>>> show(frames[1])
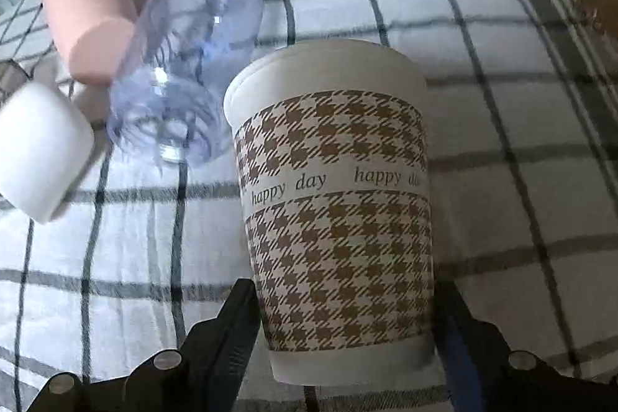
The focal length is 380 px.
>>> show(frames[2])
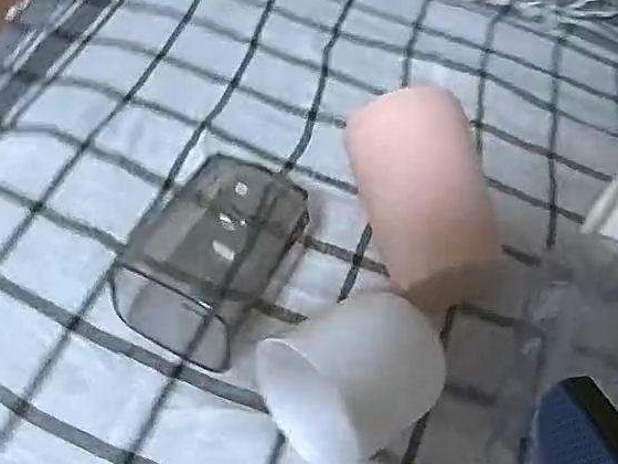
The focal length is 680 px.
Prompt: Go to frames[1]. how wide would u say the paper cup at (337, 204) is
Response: Approx. 0.056 metres.

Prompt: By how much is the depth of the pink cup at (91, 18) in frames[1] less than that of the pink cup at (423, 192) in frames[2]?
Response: 0.155 metres.

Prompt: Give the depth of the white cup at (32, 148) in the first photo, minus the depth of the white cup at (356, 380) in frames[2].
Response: -0.112 metres.

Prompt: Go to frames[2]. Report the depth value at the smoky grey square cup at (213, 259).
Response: Approx. 0.365 metres.

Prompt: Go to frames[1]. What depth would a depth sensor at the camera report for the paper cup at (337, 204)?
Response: Approx. 0.097 metres.

